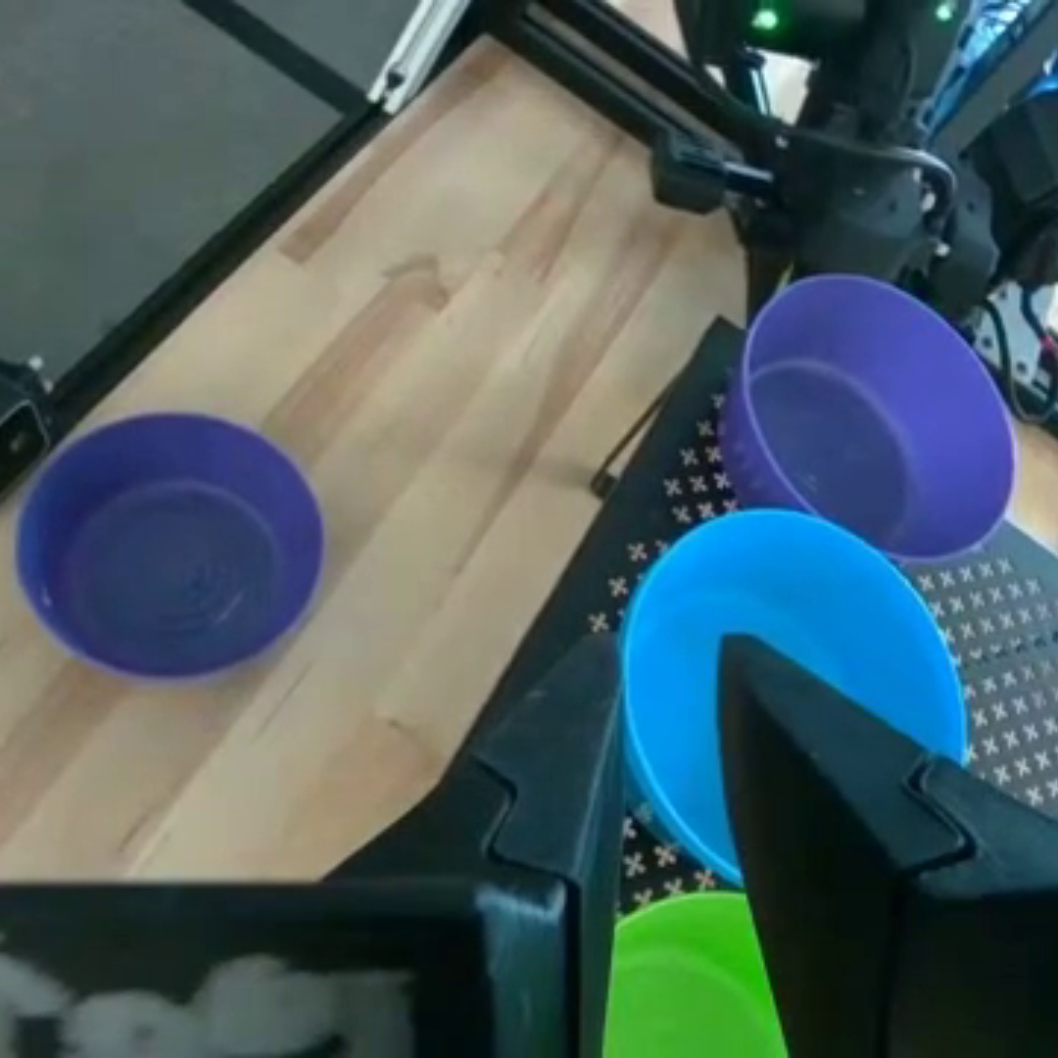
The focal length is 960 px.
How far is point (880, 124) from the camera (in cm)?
44.5
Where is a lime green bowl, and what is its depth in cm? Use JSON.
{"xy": [695, 1003], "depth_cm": 27.9}
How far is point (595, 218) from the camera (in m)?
0.607
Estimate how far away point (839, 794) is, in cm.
7.0
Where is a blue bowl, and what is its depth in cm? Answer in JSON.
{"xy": [765, 574], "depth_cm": 32.8}
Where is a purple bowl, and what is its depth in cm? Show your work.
Pixel: (171, 530)
Opposite edges: (170, 415), (170, 677)
Span in pixels = 677 - 415 = 262 px
Real span ~ 11.3 cm
Distance = focal length * real span / span in pixels = 960 * 11.3 / 262 = 41.4 cm
